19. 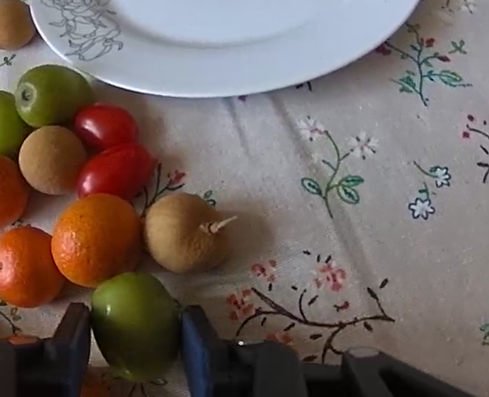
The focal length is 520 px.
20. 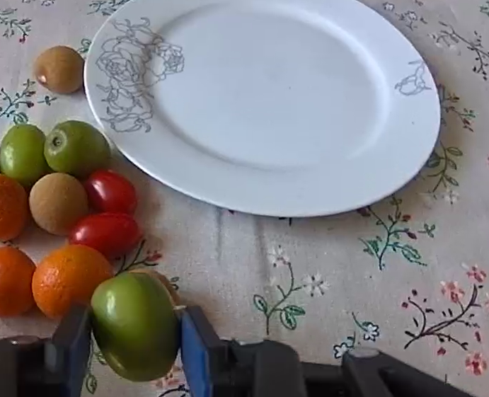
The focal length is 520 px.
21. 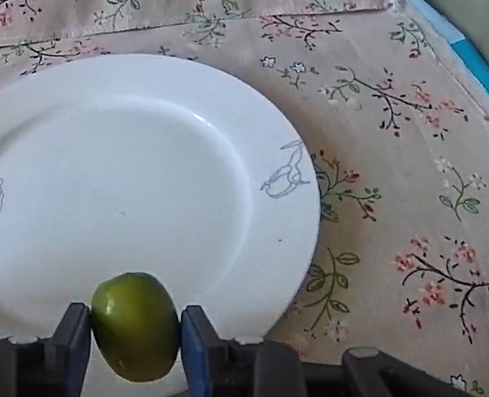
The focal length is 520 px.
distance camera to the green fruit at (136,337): 13.2 cm
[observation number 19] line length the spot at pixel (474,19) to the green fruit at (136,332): 20.3 cm
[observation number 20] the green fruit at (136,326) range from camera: 13.2 cm
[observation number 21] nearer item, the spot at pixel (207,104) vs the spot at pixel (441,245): the spot at pixel (441,245)
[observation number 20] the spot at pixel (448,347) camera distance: 22.4 cm
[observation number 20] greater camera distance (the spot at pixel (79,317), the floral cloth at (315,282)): the floral cloth at (315,282)
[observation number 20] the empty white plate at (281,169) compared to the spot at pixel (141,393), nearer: the spot at pixel (141,393)
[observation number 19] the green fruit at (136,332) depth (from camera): 13.3 cm
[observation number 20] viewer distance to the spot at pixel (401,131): 28.2 cm
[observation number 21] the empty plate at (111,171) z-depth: 25.7 cm
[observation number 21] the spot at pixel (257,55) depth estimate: 32.4 cm
